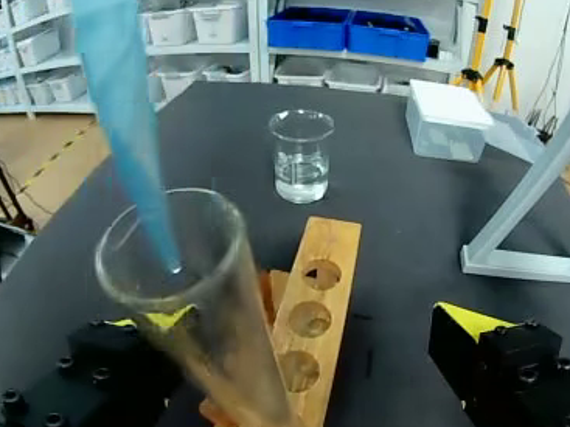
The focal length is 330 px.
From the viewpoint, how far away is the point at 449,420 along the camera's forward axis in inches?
7.02

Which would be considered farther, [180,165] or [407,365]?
[180,165]

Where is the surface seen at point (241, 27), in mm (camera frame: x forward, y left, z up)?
(1674, 275, 1070)

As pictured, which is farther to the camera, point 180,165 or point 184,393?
point 180,165

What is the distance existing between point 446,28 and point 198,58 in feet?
5.594

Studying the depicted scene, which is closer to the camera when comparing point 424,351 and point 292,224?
point 424,351

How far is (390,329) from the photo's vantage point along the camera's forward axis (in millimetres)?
241

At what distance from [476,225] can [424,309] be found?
0.434 feet

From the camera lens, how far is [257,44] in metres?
1.654

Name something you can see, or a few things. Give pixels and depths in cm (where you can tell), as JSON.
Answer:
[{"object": "clear test tube", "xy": [204, 312]}, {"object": "white box", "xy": [449, 123], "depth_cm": 37.1}, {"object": "wooden rack", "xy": [314, 424], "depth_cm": 12.3}, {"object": "beaker", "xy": [303, 156]}]

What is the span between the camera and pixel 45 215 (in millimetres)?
1496

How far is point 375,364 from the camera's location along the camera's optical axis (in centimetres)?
22.1

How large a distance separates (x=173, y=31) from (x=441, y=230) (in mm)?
1967

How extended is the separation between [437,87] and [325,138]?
0.881 ft

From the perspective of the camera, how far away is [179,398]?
205mm

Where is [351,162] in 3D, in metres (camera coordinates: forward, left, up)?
(0.411, -0.085, 0.066)

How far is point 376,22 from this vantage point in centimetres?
170.3

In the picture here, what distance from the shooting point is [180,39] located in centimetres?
172.8
